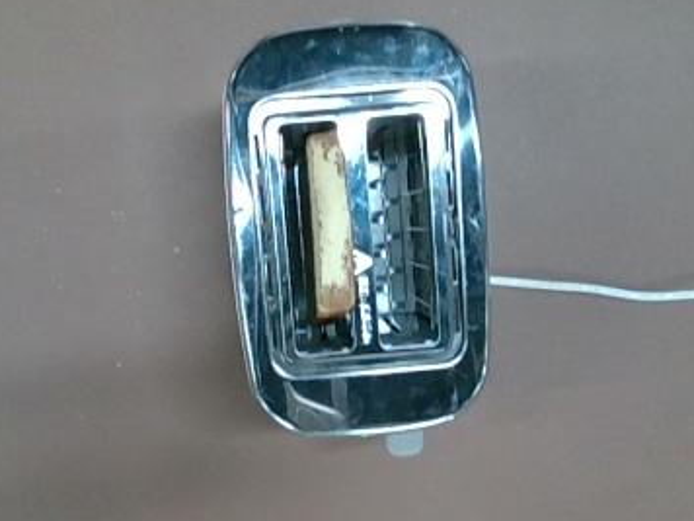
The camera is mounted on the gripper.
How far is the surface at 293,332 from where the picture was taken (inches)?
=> 18.3 inches.
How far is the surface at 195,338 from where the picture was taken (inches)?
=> 24.9 inches.
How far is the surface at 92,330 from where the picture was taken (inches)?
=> 24.6 inches.
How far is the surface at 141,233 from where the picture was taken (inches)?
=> 24.6 inches.
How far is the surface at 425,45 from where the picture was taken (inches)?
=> 17.8 inches.
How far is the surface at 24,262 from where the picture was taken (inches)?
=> 24.4 inches.
